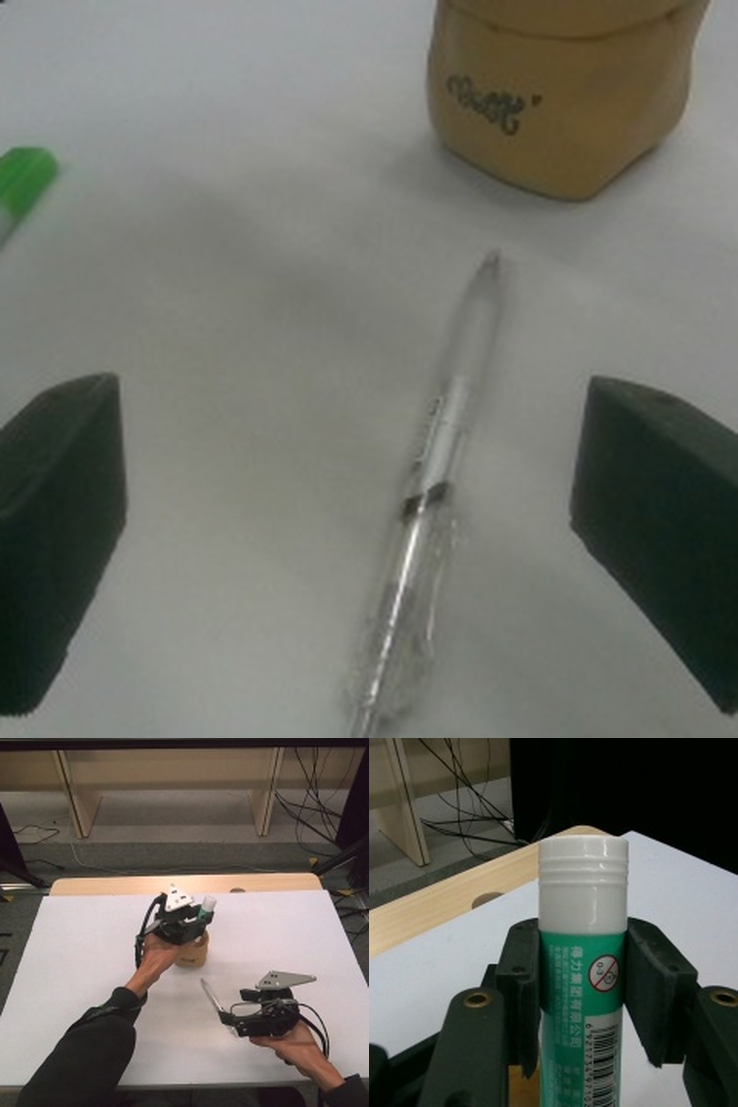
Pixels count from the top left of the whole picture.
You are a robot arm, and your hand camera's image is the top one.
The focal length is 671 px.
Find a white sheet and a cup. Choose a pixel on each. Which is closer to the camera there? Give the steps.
White sheet: at (253, 231), depth ≈ 25.3 cm
Cup: at (560, 93), depth ≈ 19.5 cm
Depths: 19.5 < 25.3
Closer: cup
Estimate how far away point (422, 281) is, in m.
0.219
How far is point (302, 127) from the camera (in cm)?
28.7
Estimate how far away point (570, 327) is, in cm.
19.5
